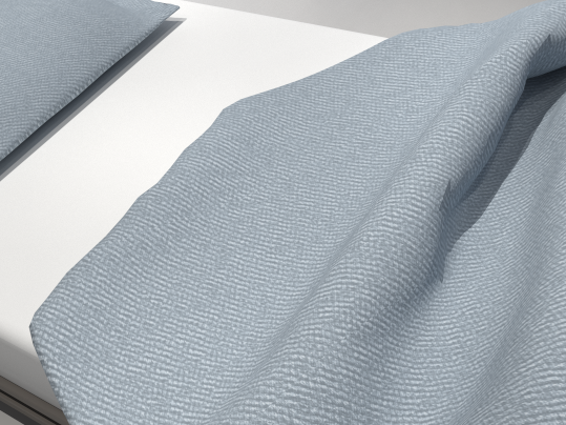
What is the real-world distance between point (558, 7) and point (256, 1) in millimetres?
1757

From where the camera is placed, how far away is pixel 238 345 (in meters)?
1.36

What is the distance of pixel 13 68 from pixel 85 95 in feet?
0.54

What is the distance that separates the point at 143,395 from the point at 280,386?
0.84 ft

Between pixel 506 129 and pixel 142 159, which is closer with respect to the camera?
pixel 506 129

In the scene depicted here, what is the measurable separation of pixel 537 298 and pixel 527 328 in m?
0.05

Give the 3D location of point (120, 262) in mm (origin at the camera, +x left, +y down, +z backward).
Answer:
(258, 81, -1507)

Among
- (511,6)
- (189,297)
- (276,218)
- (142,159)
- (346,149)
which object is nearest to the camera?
(189,297)

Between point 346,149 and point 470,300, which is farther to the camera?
point 346,149

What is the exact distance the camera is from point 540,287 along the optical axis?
116 centimetres

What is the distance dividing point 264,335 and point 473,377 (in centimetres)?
33

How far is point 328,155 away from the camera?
1.67 m

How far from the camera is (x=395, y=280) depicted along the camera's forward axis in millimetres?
1257

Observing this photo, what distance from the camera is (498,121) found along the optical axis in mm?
1449

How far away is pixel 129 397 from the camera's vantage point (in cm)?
134

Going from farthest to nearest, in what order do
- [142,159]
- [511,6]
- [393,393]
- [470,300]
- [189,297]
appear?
1. [511,6]
2. [142,159]
3. [189,297]
4. [470,300]
5. [393,393]

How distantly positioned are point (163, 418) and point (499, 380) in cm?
48

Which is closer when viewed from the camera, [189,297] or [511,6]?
[189,297]

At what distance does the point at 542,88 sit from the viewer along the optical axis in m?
1.66

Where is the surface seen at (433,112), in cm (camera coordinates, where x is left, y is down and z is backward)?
(-27, -18, -167)

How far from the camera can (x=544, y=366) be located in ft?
3.37

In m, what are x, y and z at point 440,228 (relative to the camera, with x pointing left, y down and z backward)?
(-0.23, 0.02, -1.34)

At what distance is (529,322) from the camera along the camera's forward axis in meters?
1.12
